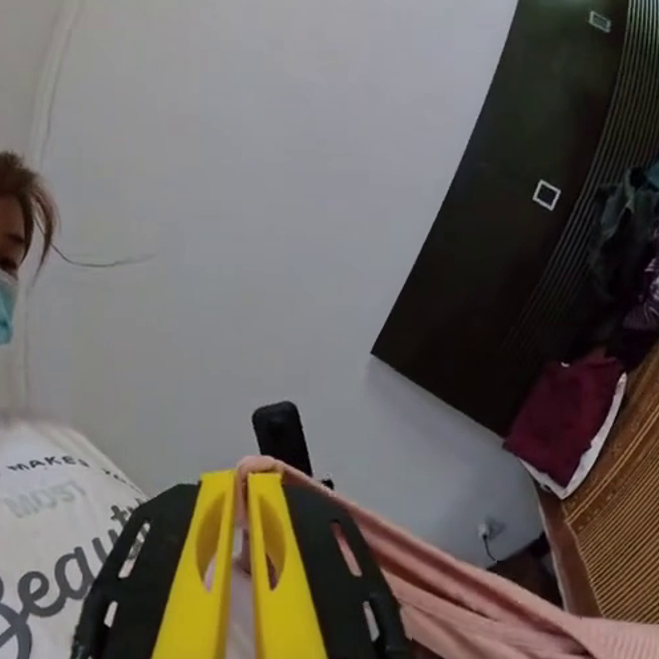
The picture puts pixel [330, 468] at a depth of 125 centimeters.
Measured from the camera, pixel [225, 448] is 136 centimeters away.
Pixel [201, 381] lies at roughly 132 centimeters from the camera.
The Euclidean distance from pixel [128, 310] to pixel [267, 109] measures 90 centimeters.
